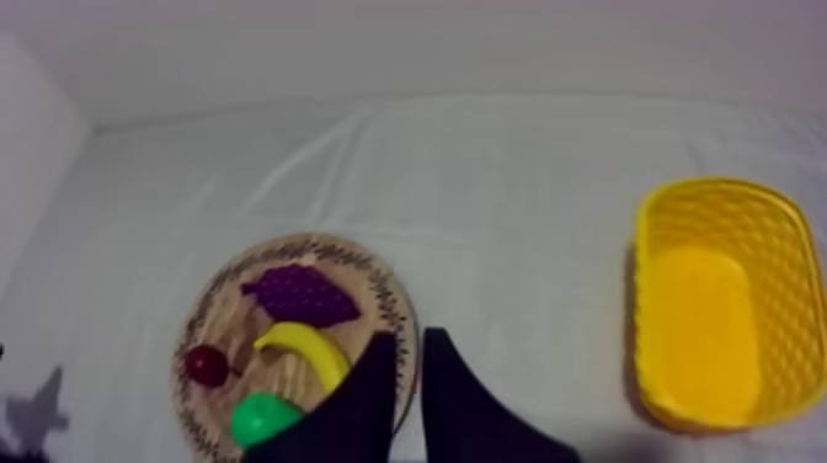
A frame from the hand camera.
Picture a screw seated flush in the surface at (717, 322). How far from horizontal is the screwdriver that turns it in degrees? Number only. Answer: 90
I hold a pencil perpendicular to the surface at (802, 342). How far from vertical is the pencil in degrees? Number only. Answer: 76
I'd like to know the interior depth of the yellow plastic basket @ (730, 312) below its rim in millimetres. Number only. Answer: 99
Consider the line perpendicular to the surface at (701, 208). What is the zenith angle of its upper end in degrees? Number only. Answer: 84
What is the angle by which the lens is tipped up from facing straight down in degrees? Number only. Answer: 34
